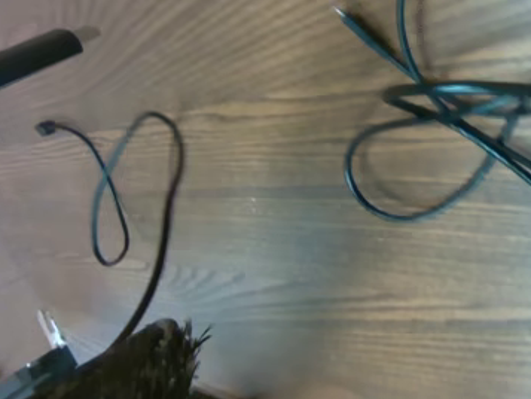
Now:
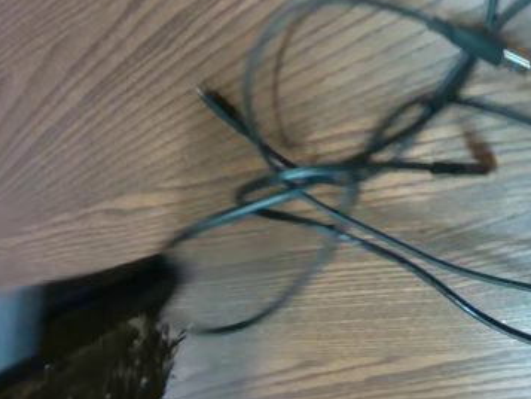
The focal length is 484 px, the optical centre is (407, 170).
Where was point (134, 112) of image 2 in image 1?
[251, 16]
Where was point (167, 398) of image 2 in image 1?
[241, 304]
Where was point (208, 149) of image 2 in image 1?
[323, 63]
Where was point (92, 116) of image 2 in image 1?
[208, 17]
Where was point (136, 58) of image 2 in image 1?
out of view
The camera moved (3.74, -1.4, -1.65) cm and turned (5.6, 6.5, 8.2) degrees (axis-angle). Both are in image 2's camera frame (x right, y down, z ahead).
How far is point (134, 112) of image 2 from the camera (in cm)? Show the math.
Same point in image 1: (251, 16)
Lens distortion: small
With the camera's turn undone = (251, 16) rotated by (-5.6, -6.5, -8.2) degrees = (175, 89)
Parallax in x = 175 - 134 = 41 px
Pixels from centre = 175 - 407 = -232 px
Depth = (focal length * move right - pixels from centre * move ahead) / parallax = (484 * 3.74 - (-232) * (-1.65)) / 41 = (1810.16 - 382.8) / 41 = 1427.36 / 41 = 34.8 cm
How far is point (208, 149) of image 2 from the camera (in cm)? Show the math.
Same point in image 1: (323, 63)
Lens distortion: small
With the camera's turn undone = (323, 63) rotated by (-5.6, -6.5, -8.2) degrees = (256, 126)
Parallax in x = 256 - 208 = 48 px
Pixels from centre = 256 - 407 = -151 px
Depth = (focal length * move right - pixels from centre * move ahead) / parallax = (484 * 3.74 - (-151) * (-1.65)) / 48 = (1810.16 - 249.15) / 48 = 1561.01 / 48 = 32.5 cm
